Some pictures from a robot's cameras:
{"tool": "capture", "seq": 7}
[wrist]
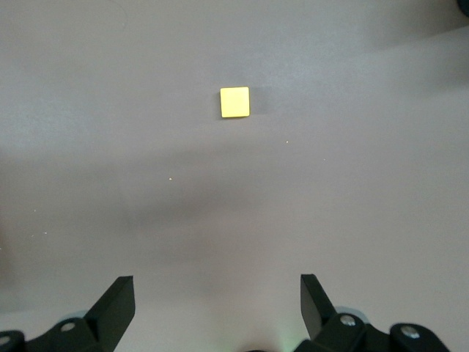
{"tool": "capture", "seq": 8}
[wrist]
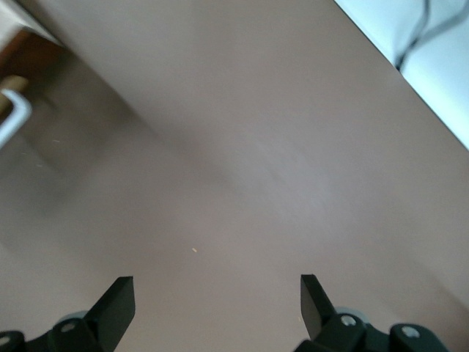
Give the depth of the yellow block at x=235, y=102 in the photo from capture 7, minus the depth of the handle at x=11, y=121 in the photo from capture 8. 138mm
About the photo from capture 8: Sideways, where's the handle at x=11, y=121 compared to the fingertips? 272mm to the left
